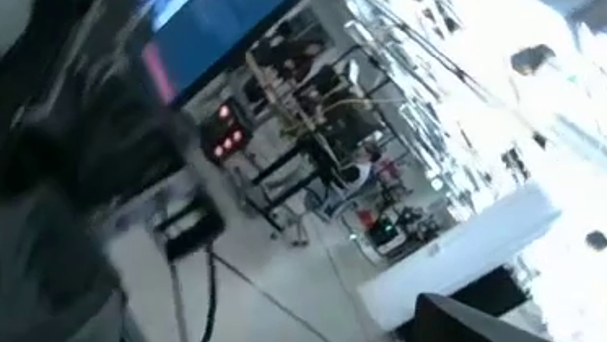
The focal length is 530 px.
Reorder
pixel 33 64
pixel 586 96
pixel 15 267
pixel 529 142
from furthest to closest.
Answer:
pixel 529 142, pixel 586 96, pixel 33 64, pixel 15 267

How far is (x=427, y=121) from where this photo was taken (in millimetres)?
5134

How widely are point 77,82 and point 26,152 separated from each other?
0.090 m

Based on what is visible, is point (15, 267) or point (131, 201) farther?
point (131, 201)

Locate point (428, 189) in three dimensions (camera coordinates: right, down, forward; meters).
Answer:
(1.151, 0.188, 5.206)

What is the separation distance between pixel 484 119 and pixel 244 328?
3.003 meters

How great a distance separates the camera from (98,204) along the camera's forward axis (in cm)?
22.8

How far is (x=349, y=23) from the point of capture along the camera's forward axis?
5124 millimetres

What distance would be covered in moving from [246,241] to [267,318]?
78.4cm

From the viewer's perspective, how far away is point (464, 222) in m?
5.124

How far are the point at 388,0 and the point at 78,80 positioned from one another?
499.6 centimetres

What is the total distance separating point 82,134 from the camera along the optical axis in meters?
0.291

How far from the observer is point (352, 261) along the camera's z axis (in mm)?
5342

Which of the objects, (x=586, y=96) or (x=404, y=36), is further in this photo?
(x=404, y=36)

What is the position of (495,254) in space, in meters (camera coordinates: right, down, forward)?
(1.719, 0.774, 5.063)

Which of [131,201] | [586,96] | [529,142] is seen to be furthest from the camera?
[529,142]

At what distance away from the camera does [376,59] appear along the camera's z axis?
5156 mm

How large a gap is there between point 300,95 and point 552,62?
6.674ft

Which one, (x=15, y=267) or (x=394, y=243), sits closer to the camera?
(x=15, y=267)

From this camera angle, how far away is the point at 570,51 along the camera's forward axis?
4.431m

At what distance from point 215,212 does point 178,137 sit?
0.038m

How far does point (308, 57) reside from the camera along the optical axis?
515.4 centimetres

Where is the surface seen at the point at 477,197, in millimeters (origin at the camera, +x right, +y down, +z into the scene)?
(1562, 260, 5119)
